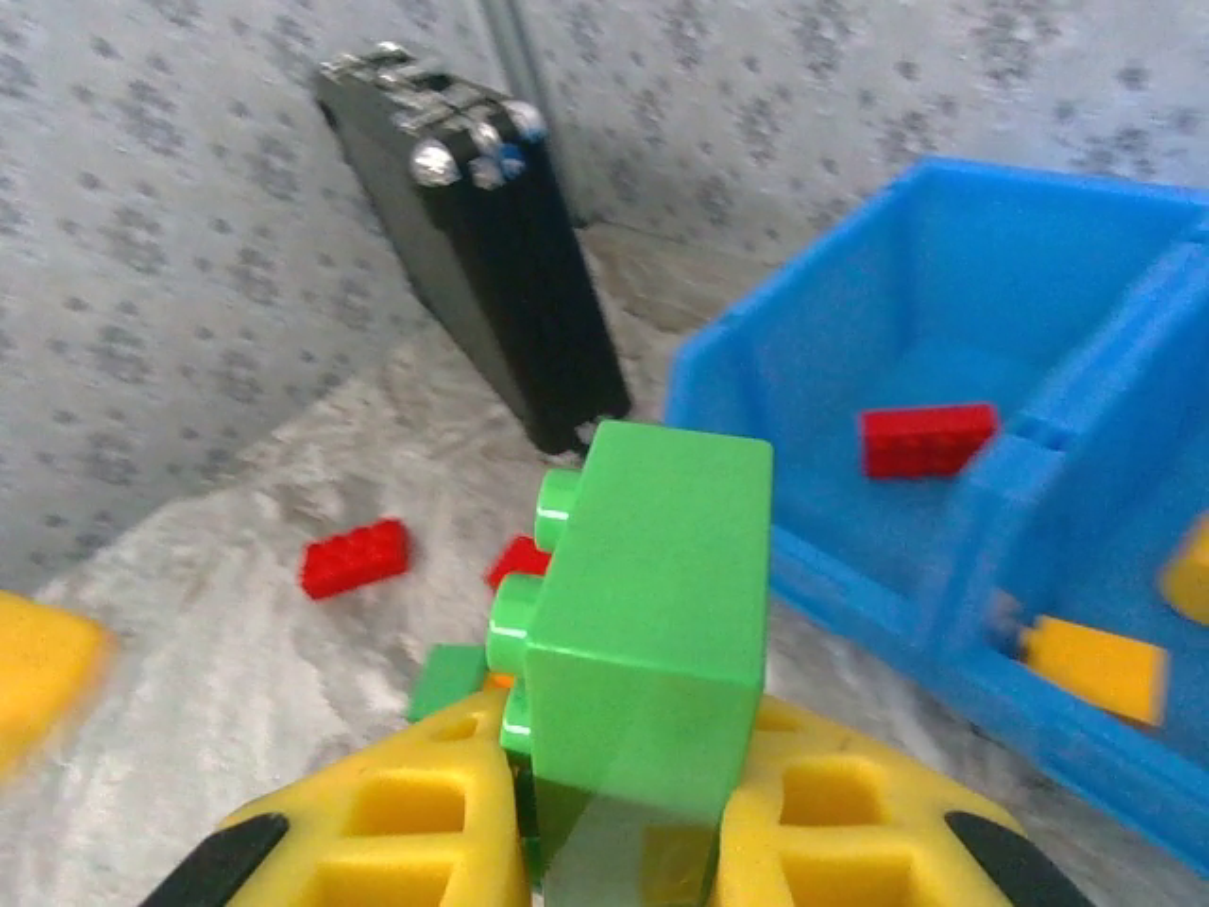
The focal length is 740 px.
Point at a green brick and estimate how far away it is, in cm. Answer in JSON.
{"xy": [631, 647], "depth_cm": 5.8}
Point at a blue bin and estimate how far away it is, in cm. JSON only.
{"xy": [1039, 293], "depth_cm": 39.2}
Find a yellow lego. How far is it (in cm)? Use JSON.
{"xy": [1115, 671], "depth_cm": 26.4}
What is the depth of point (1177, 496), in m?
0.340
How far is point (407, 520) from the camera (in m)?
0.481
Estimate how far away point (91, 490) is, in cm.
58.2
